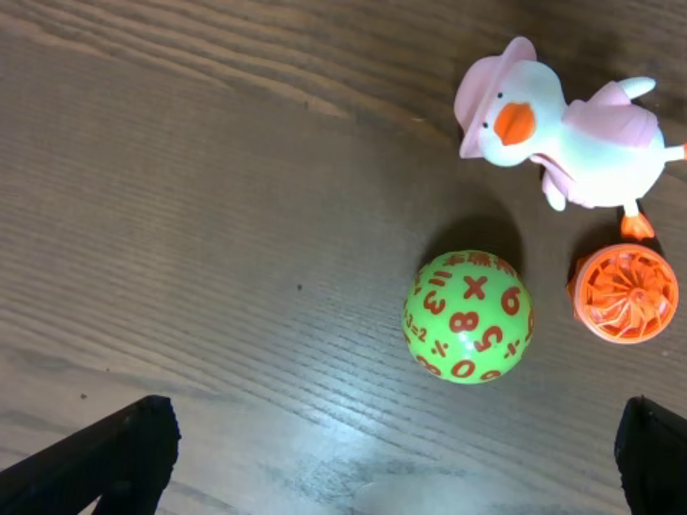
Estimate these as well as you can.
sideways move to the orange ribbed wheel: right by 0.121 m
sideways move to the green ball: right by 0.036 m
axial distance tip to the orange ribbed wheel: 0.136 m
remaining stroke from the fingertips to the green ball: 0.103 m
